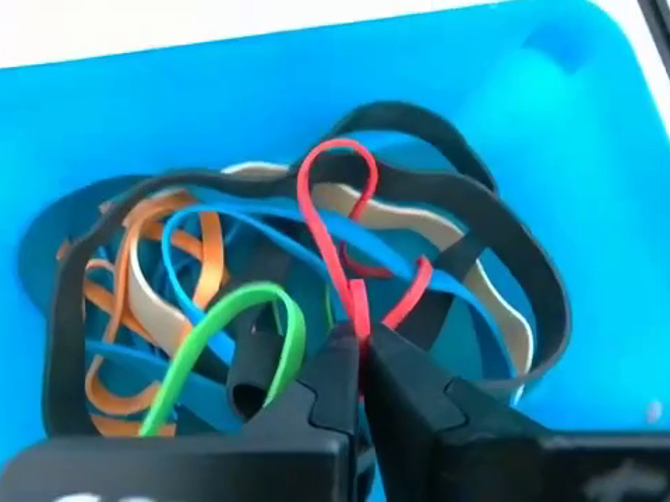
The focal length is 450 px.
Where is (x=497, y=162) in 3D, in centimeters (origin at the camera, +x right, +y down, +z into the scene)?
(5.7, -3.1, 16.4)

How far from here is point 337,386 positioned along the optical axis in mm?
71

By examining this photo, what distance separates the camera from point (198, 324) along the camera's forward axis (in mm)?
111

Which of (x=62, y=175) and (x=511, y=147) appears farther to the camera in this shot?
(x=511, y=147)

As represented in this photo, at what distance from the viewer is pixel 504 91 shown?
0.493ft

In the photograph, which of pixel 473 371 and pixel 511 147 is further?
pixel 511 147

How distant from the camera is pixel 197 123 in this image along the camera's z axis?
4.72 inches

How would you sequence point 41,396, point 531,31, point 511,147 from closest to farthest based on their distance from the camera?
point 41,396 < point 531,31 < point 511,147

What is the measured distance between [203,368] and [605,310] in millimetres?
121

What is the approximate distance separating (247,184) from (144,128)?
0.030 metres

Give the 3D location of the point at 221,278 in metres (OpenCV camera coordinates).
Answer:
(-0.032, 0.008, 0.124)

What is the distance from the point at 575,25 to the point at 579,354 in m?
0.101

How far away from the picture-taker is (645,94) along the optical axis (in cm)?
12.4

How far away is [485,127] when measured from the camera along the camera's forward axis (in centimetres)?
16.0

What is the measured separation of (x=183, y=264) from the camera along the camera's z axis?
12.6cm

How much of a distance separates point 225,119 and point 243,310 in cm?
5.2

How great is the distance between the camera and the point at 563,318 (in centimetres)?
12.2

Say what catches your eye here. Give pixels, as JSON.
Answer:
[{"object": "red rubber band", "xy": [337, 211]}]
